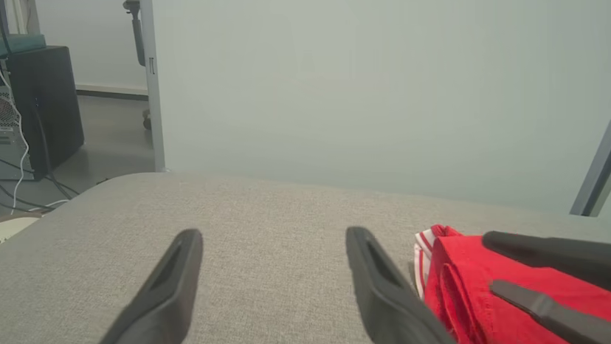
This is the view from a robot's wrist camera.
> Roughly how far is the surface at (443, 151) from the surface at (51, 188) in the actual scene?
(A) 54.0 inches
(B) 34.0 inches
(C) 21.4 inches
(D) 85.7 inches
A
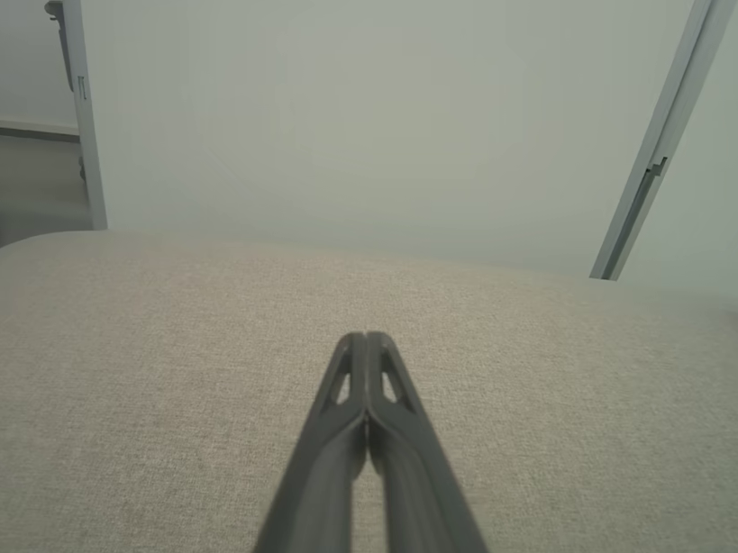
> Roughly how far is the surface at (3, 32) from the surface at (586, 77) in the actual scene?
(A) 33.0 inches
(B) 122.3 inches
(C) 63.5 inches
B
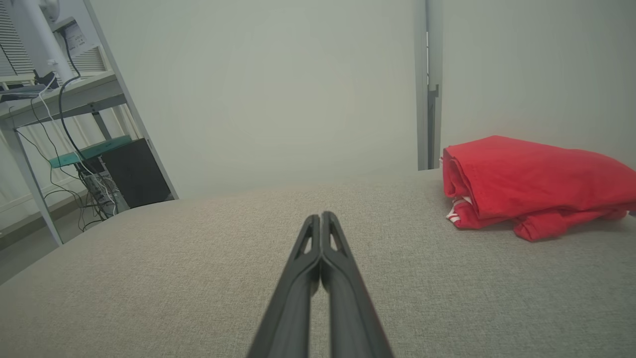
> Roughly how far is the surface at (471, 46) from the garment at (531, 182) in the actual scene?
(A) 21.9 inches
(B) 10.4 inches
(C) 4.9 inches
A
